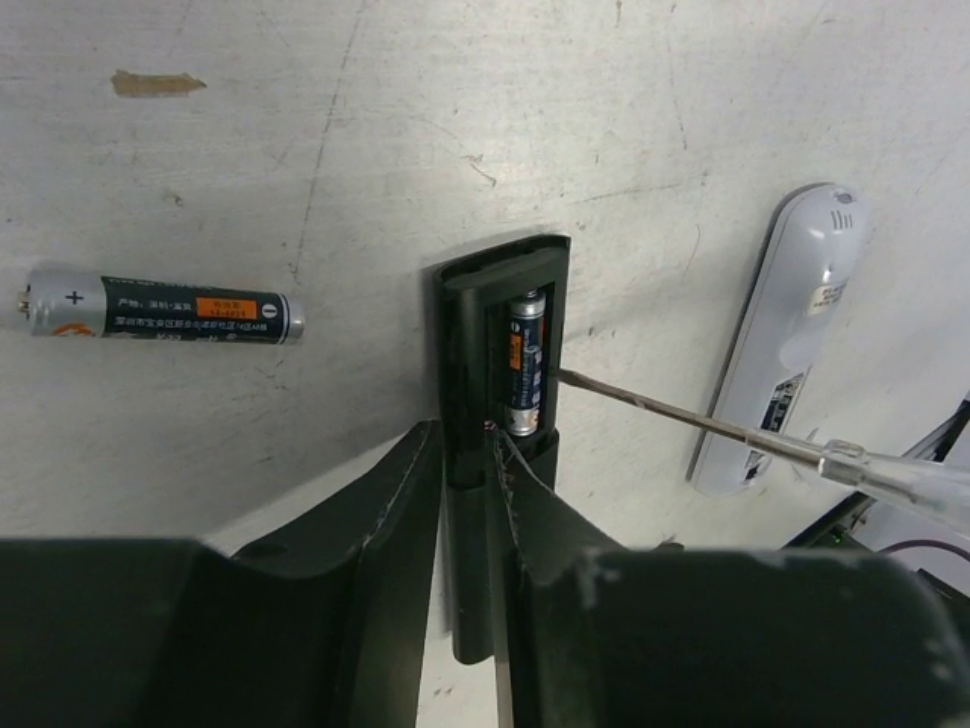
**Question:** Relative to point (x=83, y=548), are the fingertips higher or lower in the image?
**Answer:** higher

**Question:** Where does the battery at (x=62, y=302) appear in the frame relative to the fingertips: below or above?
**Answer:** above

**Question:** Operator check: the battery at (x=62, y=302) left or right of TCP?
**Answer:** left

